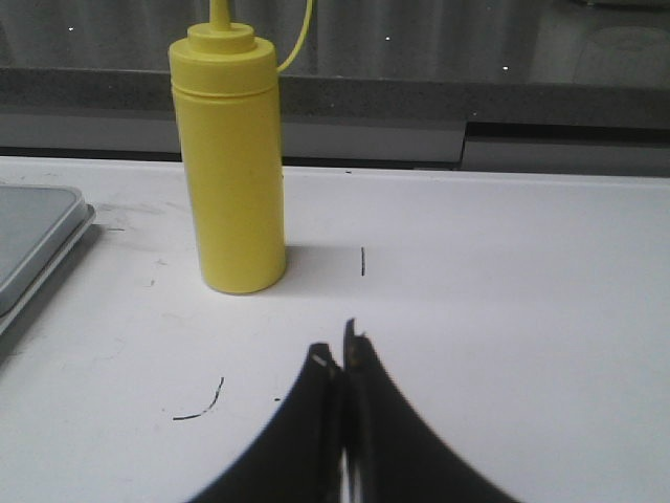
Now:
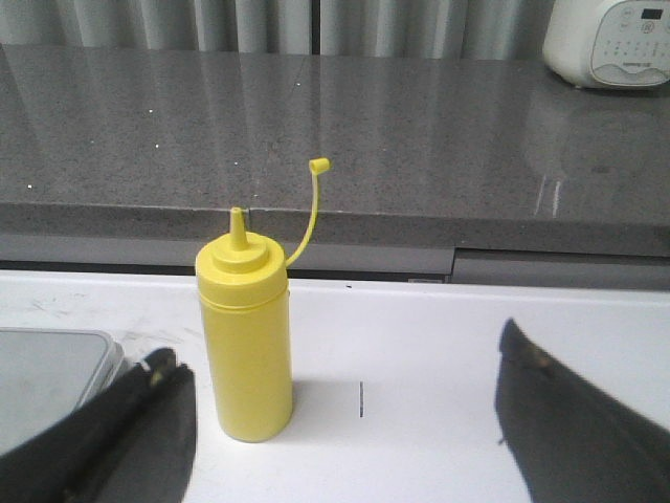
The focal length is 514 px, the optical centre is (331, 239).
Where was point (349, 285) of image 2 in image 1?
[348, 171]
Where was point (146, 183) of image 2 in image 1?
[125, 56]
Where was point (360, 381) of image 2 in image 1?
[361, 247]
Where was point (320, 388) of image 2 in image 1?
[317, 252]
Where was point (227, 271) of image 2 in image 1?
[206, 52]
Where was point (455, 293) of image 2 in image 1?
[465, 178]
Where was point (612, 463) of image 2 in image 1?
on the gripper
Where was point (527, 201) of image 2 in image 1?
[545, 73]
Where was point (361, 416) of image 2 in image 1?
[363, 274]
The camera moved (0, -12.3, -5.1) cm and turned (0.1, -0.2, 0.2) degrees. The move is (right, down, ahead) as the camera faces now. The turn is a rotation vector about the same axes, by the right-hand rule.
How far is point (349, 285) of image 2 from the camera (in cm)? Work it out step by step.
In image 1: (348, 171)
Lens distortion: small
With the camera's turn undone = (348, 171) rotated by (-0.1, 0.2, -0.2) degrees = (350, 172)
Disparity in y = 172 - 285 = -113 px
Pixels from centre = 172 - 239 = -67 px
Depth = (focal length * move down - pixels from centre * move ahead) / disparity = (514 * (-12.3) - (-67) * (-5.1)) / (-113) = (-6322.2 - 341.7) / (-113) = -6663.9 / (-113) = 59.0 cm
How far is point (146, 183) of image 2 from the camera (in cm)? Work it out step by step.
In image 1: (125, 56)
Lens distortion: small
With the camera's turn undone = (125, 56) rotated by (-0.1, 0.2, -0.2) degrees = (127, 58)
Disparity in y = 58 - 183 = -125 px
Pixels from centre = 58 - 239 = -181 px
Depth = (focal length * move down - pixels from centre * move ahead) / disparity = (514 * (-12.3) - (-181) * (-5.1)) / (-125) = (-6322.2 - 923.1) / (-125) = -7245.3 / (-125) = 58.0 cm
